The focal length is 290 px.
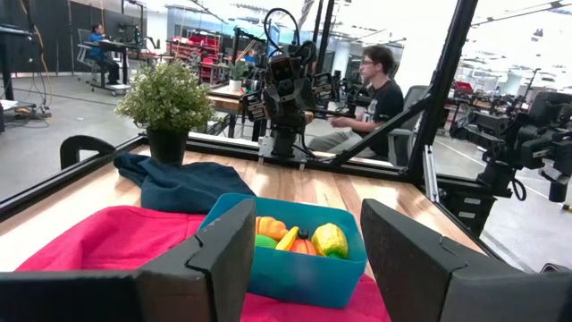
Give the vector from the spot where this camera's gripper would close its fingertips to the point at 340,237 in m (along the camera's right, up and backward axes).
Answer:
(0.058, -0.077, -0.268)

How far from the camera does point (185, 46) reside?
15.673 feet

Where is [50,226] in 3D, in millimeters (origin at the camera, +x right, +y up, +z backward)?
(-313, -83, -378)

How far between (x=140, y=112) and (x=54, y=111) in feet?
14.50

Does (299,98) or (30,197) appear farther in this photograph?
(299,98)

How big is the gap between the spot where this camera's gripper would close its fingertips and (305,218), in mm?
310

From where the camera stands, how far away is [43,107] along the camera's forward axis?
3624 millimetres

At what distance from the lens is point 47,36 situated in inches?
163.18

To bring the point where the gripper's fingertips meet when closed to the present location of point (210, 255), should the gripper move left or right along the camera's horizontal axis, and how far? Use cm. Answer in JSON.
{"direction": "left", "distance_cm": 2.7}

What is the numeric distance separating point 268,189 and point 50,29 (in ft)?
17.46

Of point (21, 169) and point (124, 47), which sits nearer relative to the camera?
point (21, 169)

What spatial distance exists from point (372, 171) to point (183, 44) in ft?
15.95

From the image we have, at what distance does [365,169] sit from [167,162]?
0.51m

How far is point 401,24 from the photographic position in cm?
445.1

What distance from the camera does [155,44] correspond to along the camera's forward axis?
190.67 inches

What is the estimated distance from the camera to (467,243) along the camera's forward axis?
52.5cm

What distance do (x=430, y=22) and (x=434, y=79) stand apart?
4441 millimetres

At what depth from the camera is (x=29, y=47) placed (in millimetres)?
3879

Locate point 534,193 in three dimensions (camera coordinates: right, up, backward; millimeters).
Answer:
(3563, -432, -4129)

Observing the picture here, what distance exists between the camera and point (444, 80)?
69.9cm

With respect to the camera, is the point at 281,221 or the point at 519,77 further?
the point at 519,77

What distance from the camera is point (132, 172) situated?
0.55 meters

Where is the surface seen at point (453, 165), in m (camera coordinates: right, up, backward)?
(2.548, -0.035, -4.426)

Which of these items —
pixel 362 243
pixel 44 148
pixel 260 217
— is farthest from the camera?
pixel 44 148

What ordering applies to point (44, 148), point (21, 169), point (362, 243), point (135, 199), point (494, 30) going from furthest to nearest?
1. point (494, 30)
2. point (44, 148)
3. point (21, 169)
4. point (135, 199)
5. point (362, 243)

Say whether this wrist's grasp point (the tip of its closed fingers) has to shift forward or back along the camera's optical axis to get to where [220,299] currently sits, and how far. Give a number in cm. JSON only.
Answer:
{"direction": "back", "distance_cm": 4.4}

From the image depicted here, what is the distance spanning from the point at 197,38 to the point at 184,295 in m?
5.34
